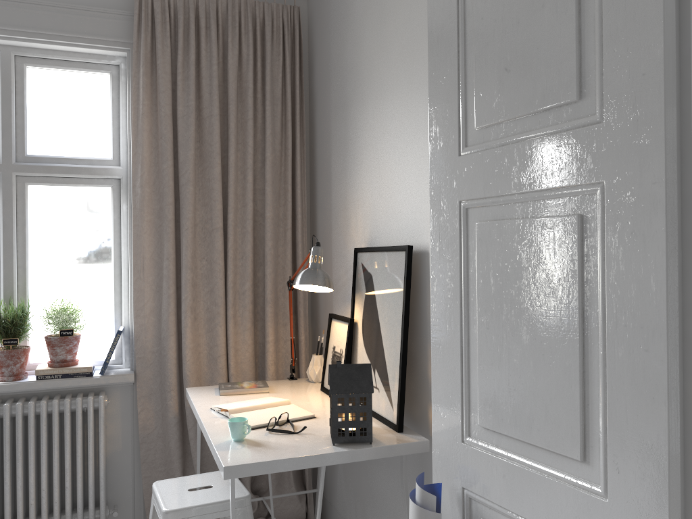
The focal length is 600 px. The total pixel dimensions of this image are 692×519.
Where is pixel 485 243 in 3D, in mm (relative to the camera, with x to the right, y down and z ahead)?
(331, -33, 1422)

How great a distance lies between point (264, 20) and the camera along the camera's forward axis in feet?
9.94

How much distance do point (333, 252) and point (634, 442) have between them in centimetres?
188

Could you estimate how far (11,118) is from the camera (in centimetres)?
276

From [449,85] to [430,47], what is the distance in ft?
0.46

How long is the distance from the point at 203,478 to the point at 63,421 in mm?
935

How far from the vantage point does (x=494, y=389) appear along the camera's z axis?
140 cm

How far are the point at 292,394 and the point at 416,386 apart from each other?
2.26ft

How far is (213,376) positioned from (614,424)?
6.88 feet

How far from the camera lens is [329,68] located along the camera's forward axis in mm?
2866

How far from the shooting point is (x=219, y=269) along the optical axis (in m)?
2.87

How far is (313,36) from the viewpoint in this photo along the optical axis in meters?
3.10

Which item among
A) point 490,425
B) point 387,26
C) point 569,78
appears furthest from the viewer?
point 387,26

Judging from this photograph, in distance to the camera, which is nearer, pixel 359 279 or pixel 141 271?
pixel 359 279

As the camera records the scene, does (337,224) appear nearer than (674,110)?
No

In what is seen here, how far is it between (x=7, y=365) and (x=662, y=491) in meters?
2.59

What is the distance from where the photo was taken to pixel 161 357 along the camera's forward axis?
2.81 metres

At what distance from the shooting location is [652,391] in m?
1.05

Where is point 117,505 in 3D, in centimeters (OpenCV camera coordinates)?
(-109, 118, 285)

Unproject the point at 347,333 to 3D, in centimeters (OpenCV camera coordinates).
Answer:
(1, 30, 238)

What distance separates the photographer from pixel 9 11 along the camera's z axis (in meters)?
2.68

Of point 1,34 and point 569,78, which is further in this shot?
point 1,34

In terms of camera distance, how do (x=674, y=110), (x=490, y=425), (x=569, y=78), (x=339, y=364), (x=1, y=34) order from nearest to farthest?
(x=674, y=110) → (x=569, y=78) → (x=490, y=425) → (x=339, y=364) → (x=1, y=34)
